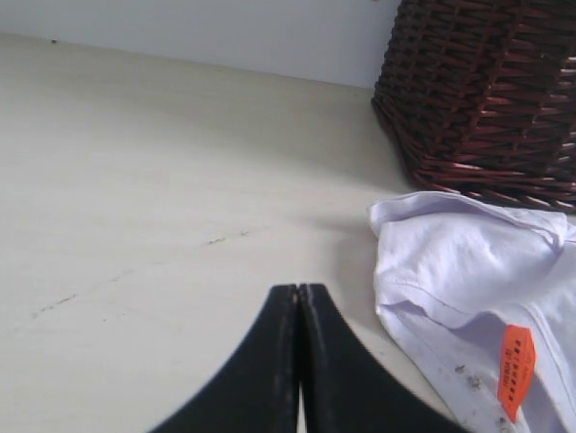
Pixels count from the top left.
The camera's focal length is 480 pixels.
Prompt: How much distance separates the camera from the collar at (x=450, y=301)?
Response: Around 0.368 m.

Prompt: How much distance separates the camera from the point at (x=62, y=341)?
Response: Around 0.294 m.

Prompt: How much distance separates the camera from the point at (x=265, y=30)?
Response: Around 0.645 m.

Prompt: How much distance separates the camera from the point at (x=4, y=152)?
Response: Around 0.425 m.

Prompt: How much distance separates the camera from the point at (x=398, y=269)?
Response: Around 0.372 m.

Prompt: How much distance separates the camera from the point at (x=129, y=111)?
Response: Around 0.522 m.

